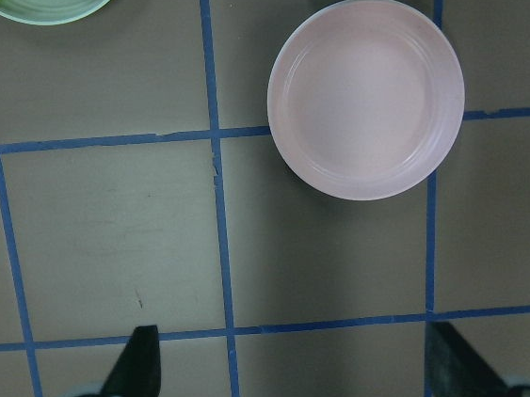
Operator: The pink plate at (367, 86) — how much sideways and how much up or down to line up? Roughly is fine.
Robot: 4 inches to the right and 5 inches up in the gripper's own frame.
Operator: how far in front of the tool tip is the pink plate at (367, 86), along the approach
Roughly is fine.
Robot: Approx. 13 inches.
